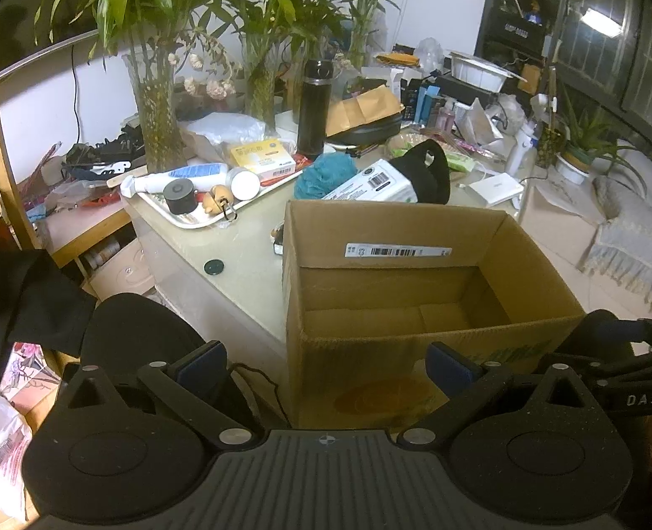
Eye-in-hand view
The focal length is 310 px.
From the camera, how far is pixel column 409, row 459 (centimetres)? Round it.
Roughly 5 cm.
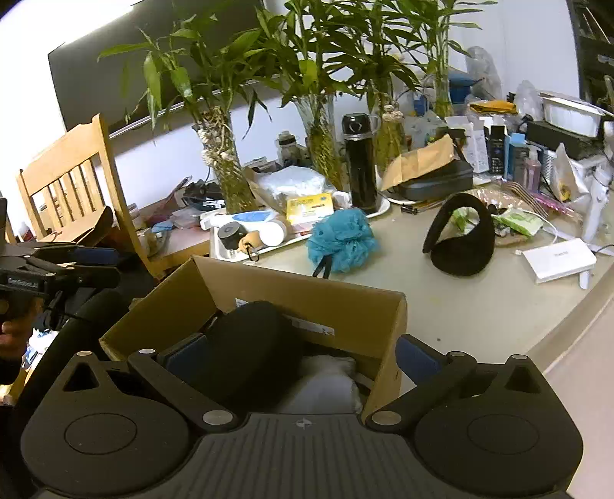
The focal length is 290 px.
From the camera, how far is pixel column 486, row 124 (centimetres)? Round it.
Roughly 65 cm.
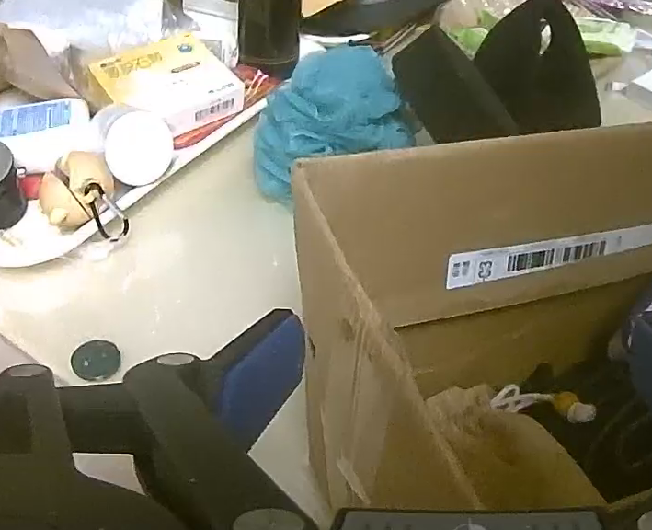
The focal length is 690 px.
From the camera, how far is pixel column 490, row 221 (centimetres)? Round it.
Roughly 27 cm.
